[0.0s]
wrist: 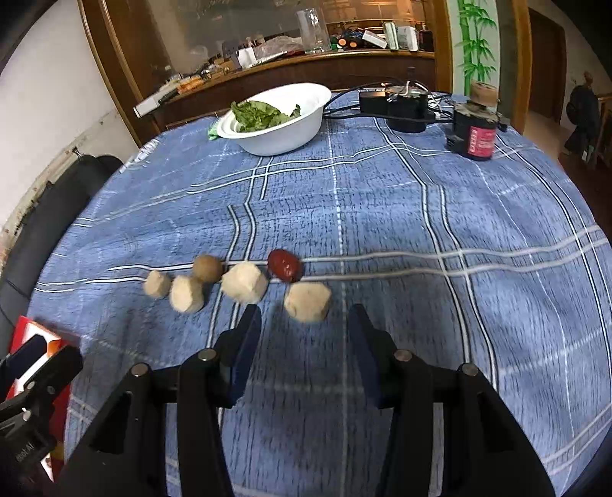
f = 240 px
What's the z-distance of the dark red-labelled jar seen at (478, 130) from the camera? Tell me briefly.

Its depth is about 167 mm.

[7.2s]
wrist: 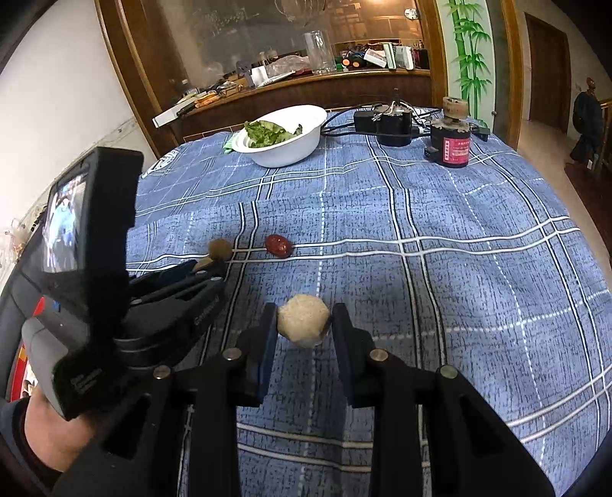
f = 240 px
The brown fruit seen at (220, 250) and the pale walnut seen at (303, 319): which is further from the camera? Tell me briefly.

The brown fruit is deeper.

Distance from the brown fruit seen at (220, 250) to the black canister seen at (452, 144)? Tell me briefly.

Around 284 mm.

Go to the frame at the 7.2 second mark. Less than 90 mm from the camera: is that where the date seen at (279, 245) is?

no

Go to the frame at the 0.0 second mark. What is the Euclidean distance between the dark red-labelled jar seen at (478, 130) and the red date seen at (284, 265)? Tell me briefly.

Approximately 235 mm.

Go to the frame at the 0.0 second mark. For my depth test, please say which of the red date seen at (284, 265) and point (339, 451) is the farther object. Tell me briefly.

The red date seen at (284, 265) is the more distant one.

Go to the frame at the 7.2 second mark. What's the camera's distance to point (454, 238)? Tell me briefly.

That's 168 mm.

